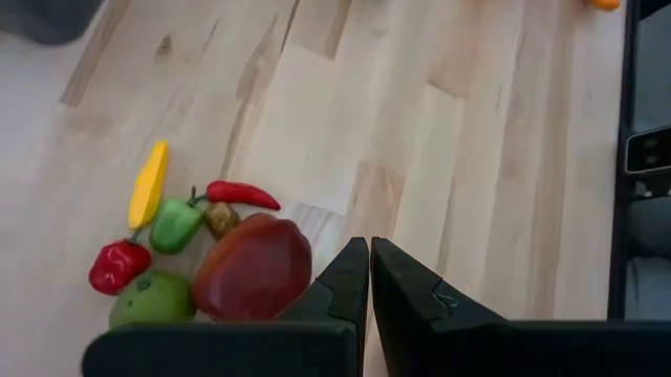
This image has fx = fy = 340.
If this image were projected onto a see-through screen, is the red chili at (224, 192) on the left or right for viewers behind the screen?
Right.

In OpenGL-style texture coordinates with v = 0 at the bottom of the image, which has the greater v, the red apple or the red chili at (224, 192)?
The red chili.

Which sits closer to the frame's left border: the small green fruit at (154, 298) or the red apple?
The small green fruit.

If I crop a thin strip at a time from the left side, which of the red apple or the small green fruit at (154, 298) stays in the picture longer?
The red apple.

